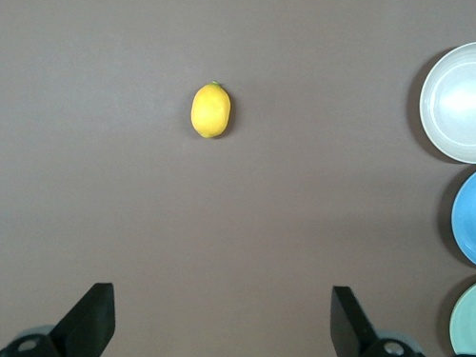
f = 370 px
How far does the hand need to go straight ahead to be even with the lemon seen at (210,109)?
About 427 mm.
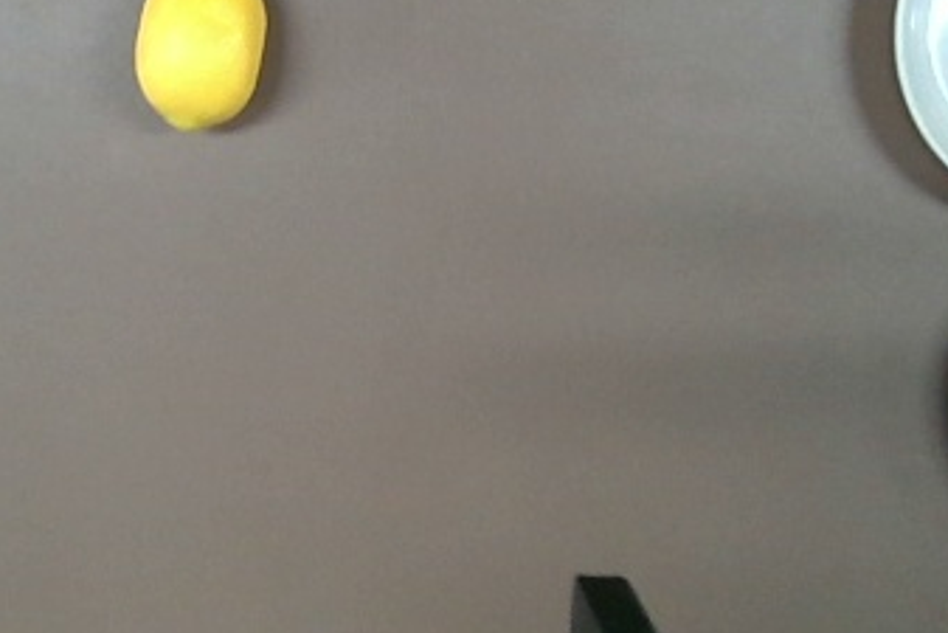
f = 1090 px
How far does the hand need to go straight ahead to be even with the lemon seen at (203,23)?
About 362 mm.
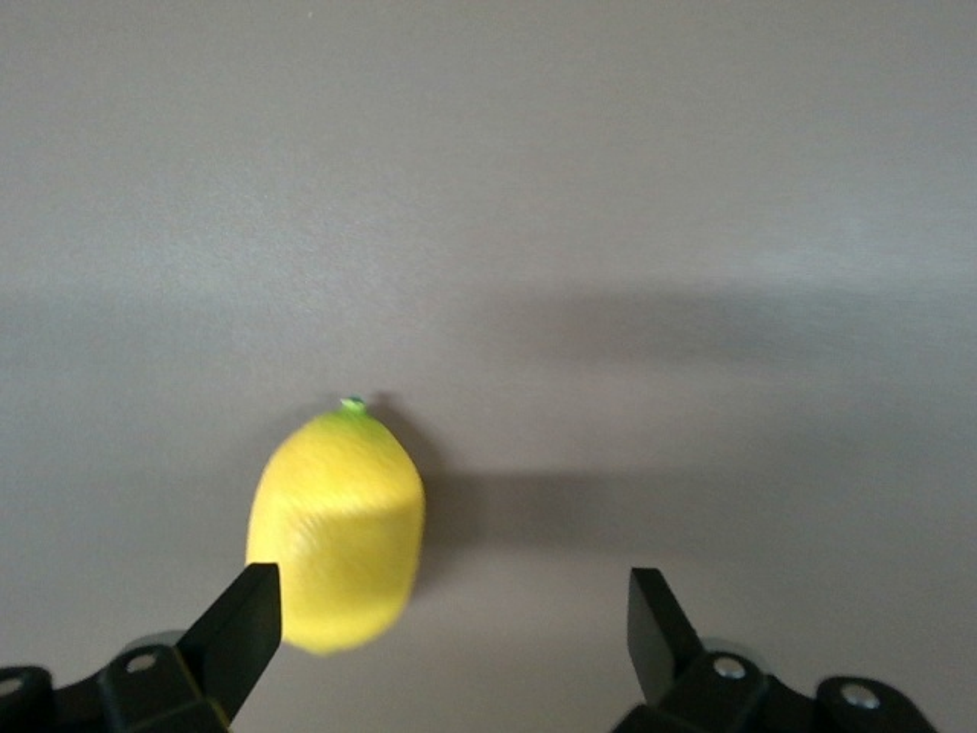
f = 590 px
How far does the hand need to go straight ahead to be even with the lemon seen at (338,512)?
About 35 mm.
